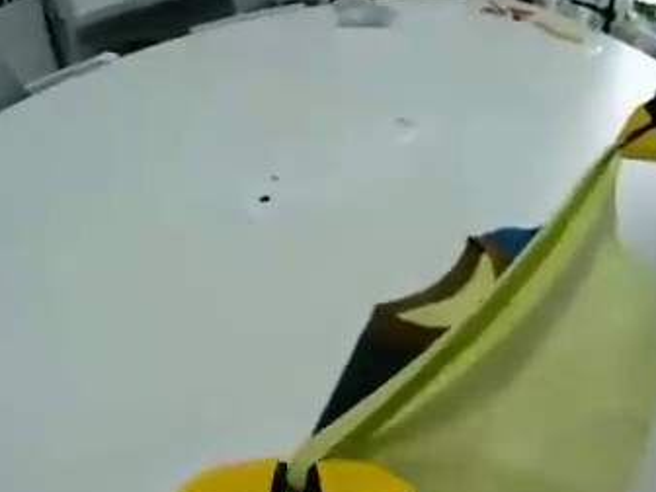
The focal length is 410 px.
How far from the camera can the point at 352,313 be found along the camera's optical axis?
0.295m

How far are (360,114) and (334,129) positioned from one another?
0.057 metres

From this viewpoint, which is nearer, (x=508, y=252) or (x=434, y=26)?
(x=508, y=252)

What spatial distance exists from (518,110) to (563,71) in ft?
1.208

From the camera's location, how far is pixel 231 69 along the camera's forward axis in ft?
2.069

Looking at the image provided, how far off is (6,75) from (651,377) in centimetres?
135.1

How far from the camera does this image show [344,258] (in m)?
0.333

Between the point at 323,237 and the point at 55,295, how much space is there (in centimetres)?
23.5

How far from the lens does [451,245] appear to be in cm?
35.0

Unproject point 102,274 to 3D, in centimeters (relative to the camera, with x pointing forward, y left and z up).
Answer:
(31.1, 18.8, -2.2)

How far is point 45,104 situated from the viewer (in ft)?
1.895

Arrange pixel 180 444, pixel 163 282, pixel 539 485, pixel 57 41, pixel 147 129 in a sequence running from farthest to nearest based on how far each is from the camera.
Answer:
1. pixel 57 41
2. pixel 147 129
3. pixel 163 282
4. pixel 180 444
5. pixel 539 485

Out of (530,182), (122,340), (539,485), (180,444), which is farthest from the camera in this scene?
(530,182)

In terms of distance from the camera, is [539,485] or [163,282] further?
[163,282]

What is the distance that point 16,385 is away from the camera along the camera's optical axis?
230mm

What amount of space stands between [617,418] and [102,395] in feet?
1.175

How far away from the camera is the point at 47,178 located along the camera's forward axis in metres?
0.412

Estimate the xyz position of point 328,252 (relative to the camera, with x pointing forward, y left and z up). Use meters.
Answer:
(0.338, -0.001, -0.005)

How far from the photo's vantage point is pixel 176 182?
0.402m

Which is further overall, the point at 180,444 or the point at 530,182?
the point at 530,182

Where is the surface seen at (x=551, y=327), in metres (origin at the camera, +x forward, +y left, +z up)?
(0.266, -0.163, -0.056)

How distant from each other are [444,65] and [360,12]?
30.7cm

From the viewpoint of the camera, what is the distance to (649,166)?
1.647 ft
